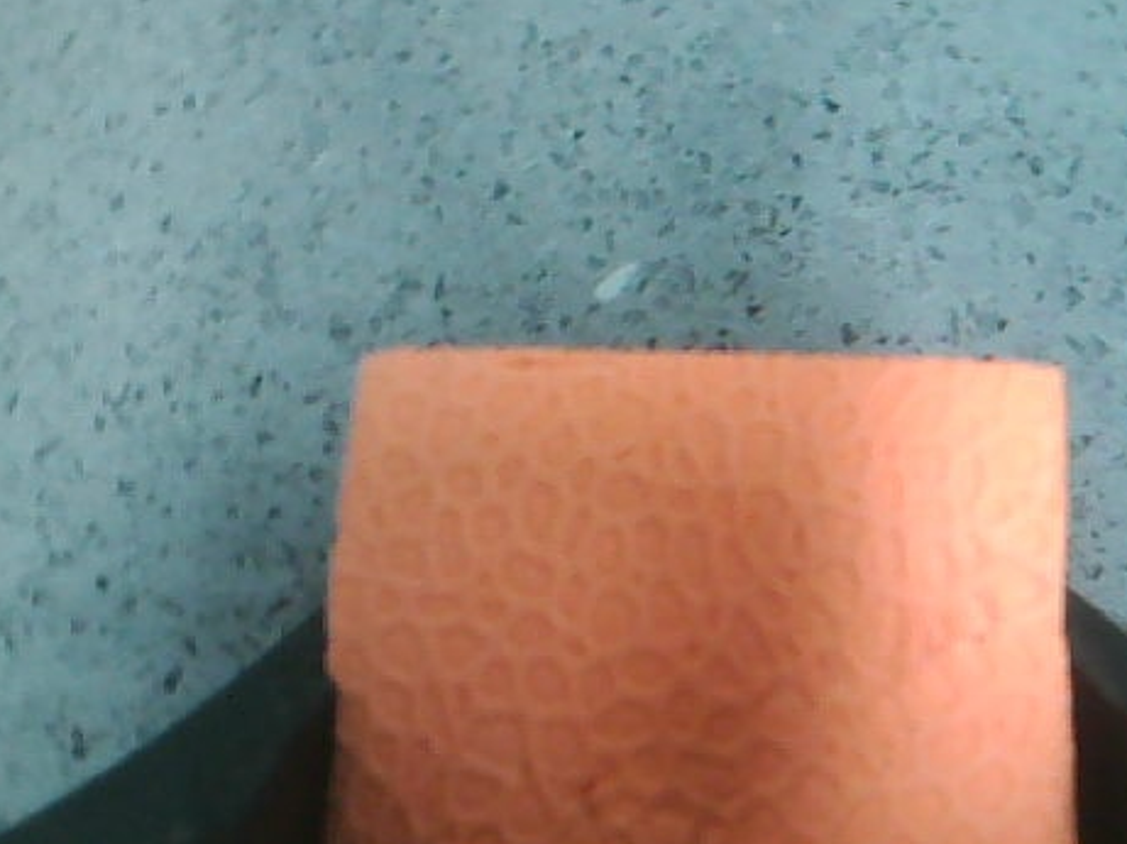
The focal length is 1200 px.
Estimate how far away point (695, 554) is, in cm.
9.3
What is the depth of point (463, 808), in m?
0.089
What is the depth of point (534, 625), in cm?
9.2
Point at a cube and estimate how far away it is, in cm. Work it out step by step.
Position in the image: (695, 688)
Edges: (336, 688), (1071, 688)
Apparent span = 1071 - 336 = 735 px
Physical span ≈ 5.6 cm
Distance from the camera = focal length · physical span / apparent span = 1200 · 5.6 / 735 = 9.1 cm
